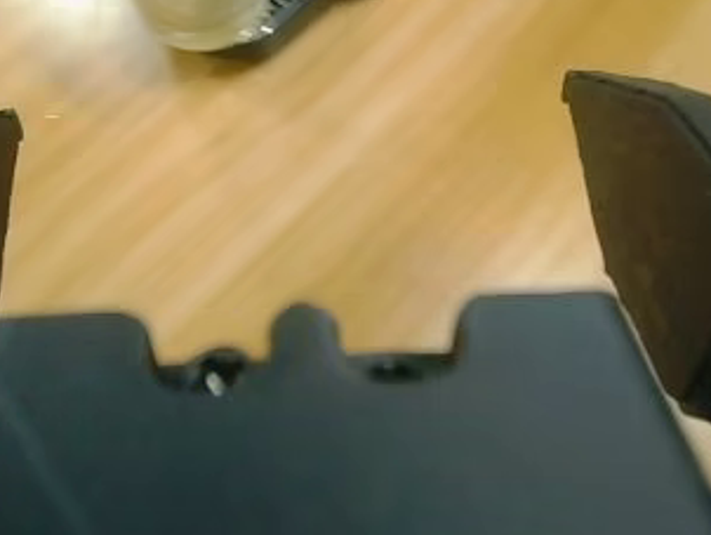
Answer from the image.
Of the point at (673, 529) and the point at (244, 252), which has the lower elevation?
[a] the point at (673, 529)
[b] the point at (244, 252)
[b] the point at (244, 252)

